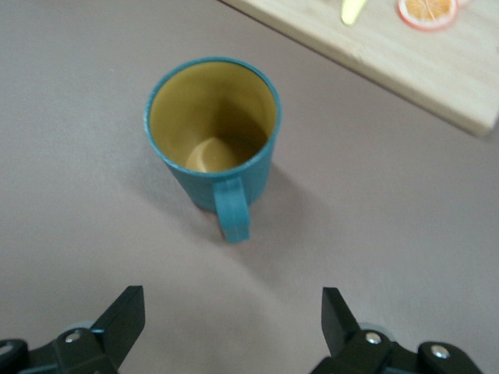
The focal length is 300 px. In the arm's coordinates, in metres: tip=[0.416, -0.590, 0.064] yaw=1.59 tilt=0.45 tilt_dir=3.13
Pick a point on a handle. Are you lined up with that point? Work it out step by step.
Handle: at (231, 204)
Where the gripper would land: (238, 305)
Error right in the image: about -0.001 m
Error up in the image: about 0.053 m
Image right, in the arm's axes = (cos(yaw), sin(yaw)) = (cos(1.59), sin(1.59)) = (-0.019, 1.000)
Image up, in the arm's axes = (-sin(yaw), cos(yaw)) = (-1.000, -0.019)
Move = error right * image right + error up * image up = -0.001 * (-0.019, 1.000) + 0.053 * (-1.000, -0.019) = (-0.053, -0.002) m
New position = tip + move = (0.416, -0.590) + (-0.053, -0.002) = (0.363, -0.592) m
Length of the move = sqrt((-0.053)^2 + (-0.002)^2) = 0.053 m
Lined up (within 0.02 m)? 0.053 >= 0.02, so no
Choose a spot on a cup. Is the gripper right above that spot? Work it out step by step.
Cup: at (212, 114)
Where the gripper would land: (238, 305)
Error right in the image: about -0.019 m
Error up in the image: about 0.142 m
Image right, in the arm's axes = (cos(yaw), sin(yaw)) = (cos(1.59), sin(1.59)) = (-0.019, 1.000)
Image up, in the arm's axes = (-sin(yaw), cos(yaw)) = (-1.000, -0.019)
Move = error right * image right + error up * image up = -0.019 * (-0.019, 1.000) + 0.142 * (-1.000, -0.019) = (-0.142, -0.022) m
New position = tip + move = (0.416, -0.590) + (-0.142, -0.022) = (0.274, -0.612) m
Length of the move = sqrt((-0.142)^2 + (-0.022)^2) = 0.144 m
Lined up (within 0.02 m)? 0.144 >= 0.02, so no
